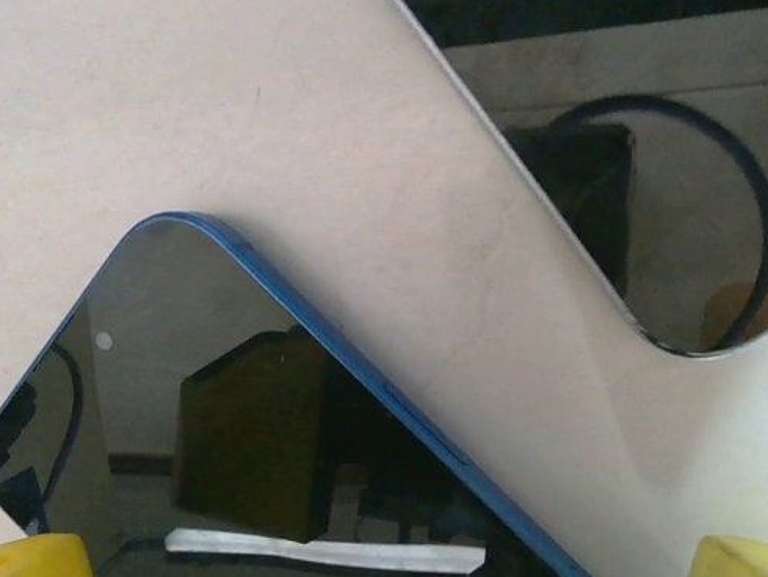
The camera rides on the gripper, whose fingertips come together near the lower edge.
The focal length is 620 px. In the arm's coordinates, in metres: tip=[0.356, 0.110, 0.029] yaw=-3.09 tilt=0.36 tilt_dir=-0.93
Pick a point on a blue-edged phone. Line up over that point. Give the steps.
Blue-edged phone: pixel (276, 489)
Where the gripper would land: (398, 545)
Offset right in the image ~ -0.022 m
Offset up in the image ~ 0.008 m
Image right, in the arm's axes = (cos(yaw), sin(yaw)) = (cos(-3.09), sin(-3.09)) = (-0.999, -0.052)
Image up, in the arm's axes = (-sin(yaw), cos(yaw)) = (0.052, -0.999)
Move = offset right * image right + offset up * image up = -0.022 * (-0.999, -0.052) + 0.008 * (0.052, -0.999) = (0.022, -0.007) m
Goal = tip + move = (0.356, 0.110) + (0.022, -0.007) = (0.378, 0.103) m
Distance to move = sqrt(0.022**2 + (-0.007)**2) = 0.023 m
Lined up before moving (within 0.02 m)? 0.023 >= 0.02, so no
